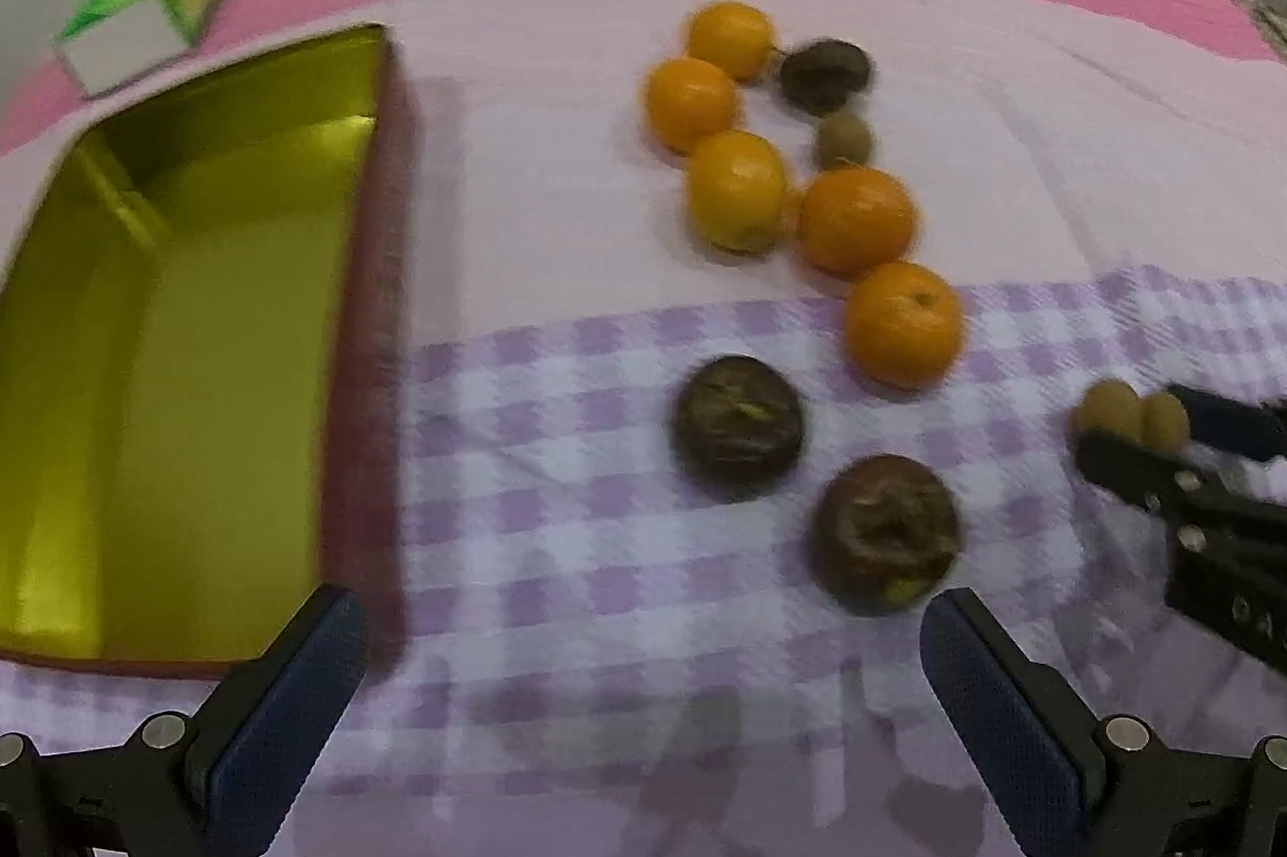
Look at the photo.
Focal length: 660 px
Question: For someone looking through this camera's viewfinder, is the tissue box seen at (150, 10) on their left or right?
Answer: left

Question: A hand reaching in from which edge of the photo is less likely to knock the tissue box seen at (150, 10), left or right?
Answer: right

